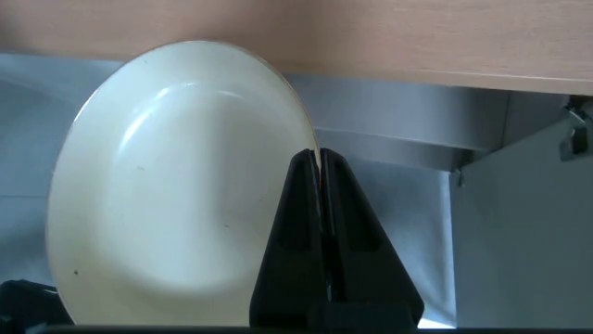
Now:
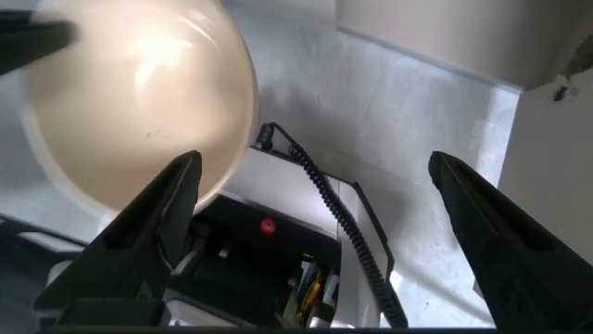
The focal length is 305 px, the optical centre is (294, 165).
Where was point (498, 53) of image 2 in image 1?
[420, 154]
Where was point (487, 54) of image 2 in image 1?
[413, 156]
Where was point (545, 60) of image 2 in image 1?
[452, 155]
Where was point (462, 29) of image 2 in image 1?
[390, 142]
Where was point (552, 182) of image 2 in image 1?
[460, 253]
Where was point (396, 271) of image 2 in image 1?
out of view
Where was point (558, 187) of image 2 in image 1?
[462, 258]
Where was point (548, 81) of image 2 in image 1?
[454, 173]
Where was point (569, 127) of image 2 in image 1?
[460, 213]
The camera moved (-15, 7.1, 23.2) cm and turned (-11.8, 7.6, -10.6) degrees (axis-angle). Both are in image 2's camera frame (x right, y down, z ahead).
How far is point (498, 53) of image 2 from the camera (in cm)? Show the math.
In image 1: (420, 154)
Lens distortion: small
With the camera's turn undone = (420, 154) rotated by (11.8, -7.6, 10.6) degrees = (383, 111)
Disparity in x = 383 - 498 = -115 px
Pixels from centre = 383 - 294 = 89 px
Depth = (focal length * move right - pixels from centre * move ahead) / disparity = (305 * (-15) - 89 * 23.2) / (-115) = (-4575 - 2064.8) / (-115) = -6639.8 / (-115) = 57.7 cm
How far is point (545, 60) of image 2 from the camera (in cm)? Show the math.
In image 1: (452, 155)
Lens distortion: small
With the camera's turn undone = (452, 155) rotated by (11.8, -7.6, 10.6) degrees = (411, 118)
Disparity in x = 411 - 545 = -134 px
Pixels from centre = 411 - 294 = 117 px
Depth = (focal length * move right - pixels from centre * move ahead) / disparity = (305 * (-15) - 117 * 23.2) / (-134) = (-4575 - 2714.4) / (-134) = -7289.4 / (-134) = 54.4 cm
